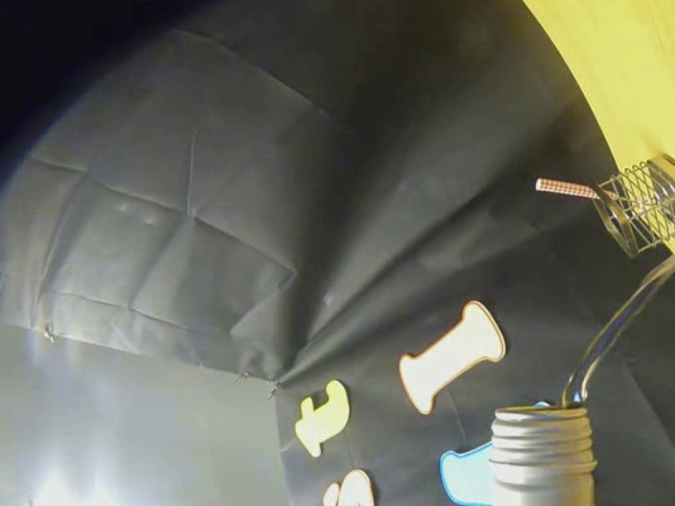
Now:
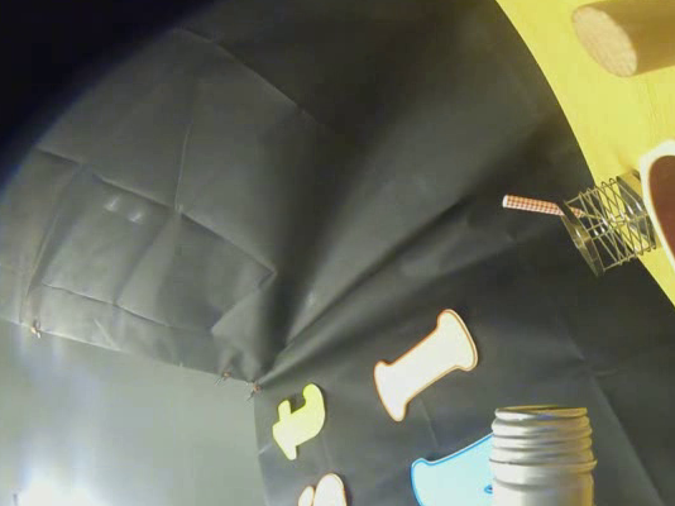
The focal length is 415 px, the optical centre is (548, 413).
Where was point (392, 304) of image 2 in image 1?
[414, 298]
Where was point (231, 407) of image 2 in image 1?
[252, 407]
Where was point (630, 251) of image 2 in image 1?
[655, 236]
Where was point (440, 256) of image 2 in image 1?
[462, 248]
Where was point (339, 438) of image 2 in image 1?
[364, 433]
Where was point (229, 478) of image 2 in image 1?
[251, 478]
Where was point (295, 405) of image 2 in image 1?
[318, 402]
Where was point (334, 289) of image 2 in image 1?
[354, 285]
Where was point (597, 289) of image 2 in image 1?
[625, 274]
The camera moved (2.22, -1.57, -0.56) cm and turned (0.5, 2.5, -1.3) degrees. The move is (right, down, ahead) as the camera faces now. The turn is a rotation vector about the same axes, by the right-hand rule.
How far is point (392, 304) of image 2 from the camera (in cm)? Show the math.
In image 1: (414, 298)
Lens distortion: too large to triangulate
Depth by eye ≈ 92.6 cm
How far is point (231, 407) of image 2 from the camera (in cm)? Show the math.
In image 1: (252, 407)
Lens distortion: too large to triangulate
Depth by eye ≈ 115.2 cm
